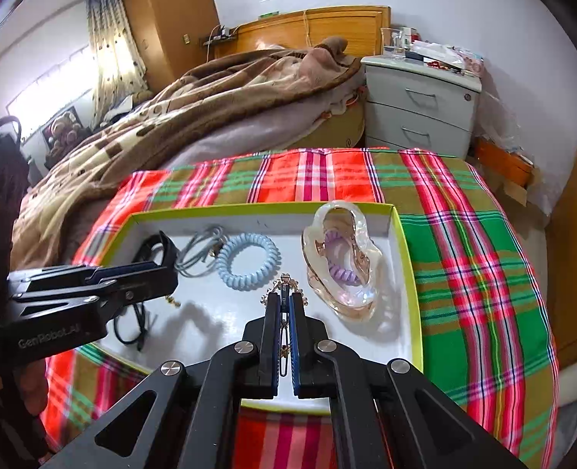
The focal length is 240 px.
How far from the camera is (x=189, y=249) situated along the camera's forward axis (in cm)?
21.7

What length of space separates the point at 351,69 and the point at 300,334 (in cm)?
81.6

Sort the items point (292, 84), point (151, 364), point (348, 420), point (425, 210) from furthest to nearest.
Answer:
point (292, 84), point (425, 210), point (151, 364), point (348, 420)

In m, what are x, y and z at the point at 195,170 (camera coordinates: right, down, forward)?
(-0.138, -0.097, 0.324)

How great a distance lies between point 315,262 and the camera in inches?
5.61

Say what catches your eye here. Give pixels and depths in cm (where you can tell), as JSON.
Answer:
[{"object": "light blue coil tie", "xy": [248, 266]}, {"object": "shallow green-rimmed white tray", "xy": [408, 276], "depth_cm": 14.0}, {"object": "rhinestone chain bracelet", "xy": [283, 283]}]

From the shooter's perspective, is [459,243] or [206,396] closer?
[206,396]

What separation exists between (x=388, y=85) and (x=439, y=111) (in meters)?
0.184

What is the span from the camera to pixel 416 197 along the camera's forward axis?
0.734 ft

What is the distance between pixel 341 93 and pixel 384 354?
0.768m

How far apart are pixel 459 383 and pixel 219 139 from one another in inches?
22.00

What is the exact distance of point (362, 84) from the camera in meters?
0.728

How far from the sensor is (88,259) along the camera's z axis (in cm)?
23.2

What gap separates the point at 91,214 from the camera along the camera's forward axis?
1.224 feet

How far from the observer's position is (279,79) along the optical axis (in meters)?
0.790

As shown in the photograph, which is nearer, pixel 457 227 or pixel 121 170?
pixel 457 227

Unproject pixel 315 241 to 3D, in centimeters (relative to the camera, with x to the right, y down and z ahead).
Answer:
(1.8, 0.5, 15.6)

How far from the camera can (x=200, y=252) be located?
21.1cm
